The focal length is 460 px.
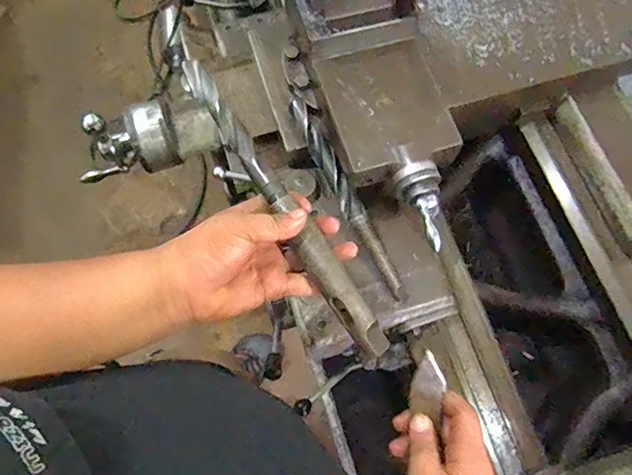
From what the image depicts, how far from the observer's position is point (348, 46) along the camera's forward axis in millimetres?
583

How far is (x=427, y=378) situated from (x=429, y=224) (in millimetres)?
181

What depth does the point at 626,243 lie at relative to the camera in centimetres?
64.2

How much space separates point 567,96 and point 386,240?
358 mm

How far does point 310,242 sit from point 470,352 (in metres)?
0.345

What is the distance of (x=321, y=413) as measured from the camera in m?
0.851

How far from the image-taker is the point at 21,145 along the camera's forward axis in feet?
5.333

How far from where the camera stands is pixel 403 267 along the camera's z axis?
612mm

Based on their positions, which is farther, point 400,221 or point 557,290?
point 557,290

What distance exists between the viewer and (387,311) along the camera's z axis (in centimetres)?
60.0

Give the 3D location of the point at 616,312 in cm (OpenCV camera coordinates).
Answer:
(43.9, 10.9, 67.1)

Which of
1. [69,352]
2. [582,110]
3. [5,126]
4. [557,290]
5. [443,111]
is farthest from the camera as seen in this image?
[5,126]

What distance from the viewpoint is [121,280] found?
33.5 cm

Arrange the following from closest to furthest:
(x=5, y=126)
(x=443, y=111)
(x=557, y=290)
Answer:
(x=443, y=111) < (x=557, y=290) < (x=5, y=126)

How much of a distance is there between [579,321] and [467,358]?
0.233 meters

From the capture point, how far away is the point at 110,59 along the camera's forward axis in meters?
1.597

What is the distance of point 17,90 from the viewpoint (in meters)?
1.734

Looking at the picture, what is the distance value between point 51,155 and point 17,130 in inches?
5.15

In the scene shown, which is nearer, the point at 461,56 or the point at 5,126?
the point at 461,56

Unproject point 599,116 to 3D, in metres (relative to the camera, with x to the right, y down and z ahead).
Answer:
(0.426, -0.182, 0.690)

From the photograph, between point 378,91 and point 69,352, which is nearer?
point 69,352

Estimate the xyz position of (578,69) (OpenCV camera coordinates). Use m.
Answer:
(0.372, -0.238, 0.651)

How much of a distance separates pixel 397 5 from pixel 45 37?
1.751 meters
